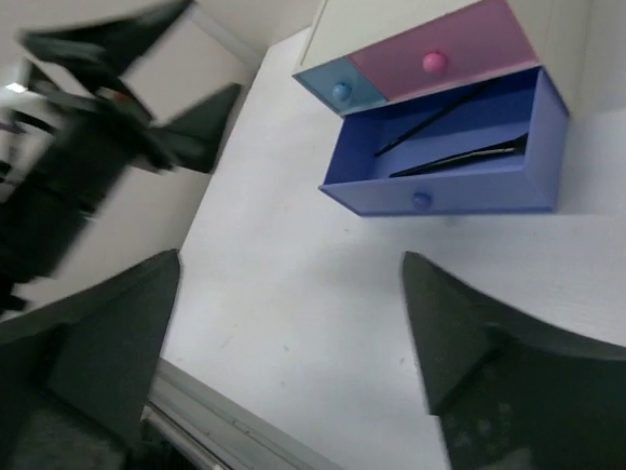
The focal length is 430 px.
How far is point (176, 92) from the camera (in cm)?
90.2
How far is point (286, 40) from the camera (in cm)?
92.5
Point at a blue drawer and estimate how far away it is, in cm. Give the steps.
Pixel: (522, 103)
Opposite edges: (336, 145), (564, 139)
Span in the image = √((564 - 336)² + (145 - 139)²) = 228 px
Physical span ≈ 22.9 cm
Depth = focal length × physical span / span in the image = 430 × 22.9 / 228 = 43.2 cm
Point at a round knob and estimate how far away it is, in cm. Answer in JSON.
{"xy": [436, 62], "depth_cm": 35.9}
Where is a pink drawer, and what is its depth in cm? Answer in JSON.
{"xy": [474, 43], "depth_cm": 33.6}
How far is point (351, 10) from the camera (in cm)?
42.7
